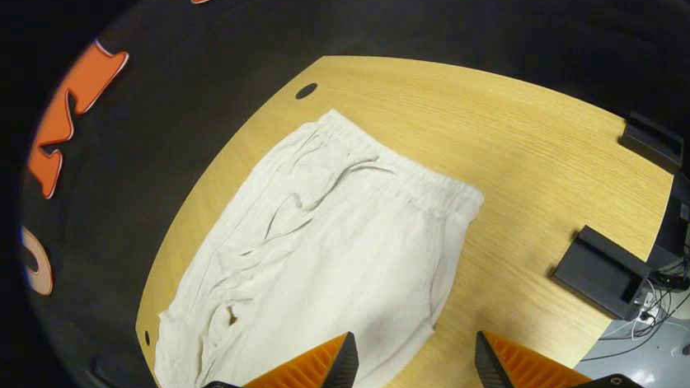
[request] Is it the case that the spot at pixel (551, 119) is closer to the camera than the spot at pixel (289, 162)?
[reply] Yes
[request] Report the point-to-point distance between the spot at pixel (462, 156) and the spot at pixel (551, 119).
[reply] Approximately 12.7 centimetres
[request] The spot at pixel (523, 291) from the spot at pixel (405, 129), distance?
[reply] Approximately 25.1 centimetres
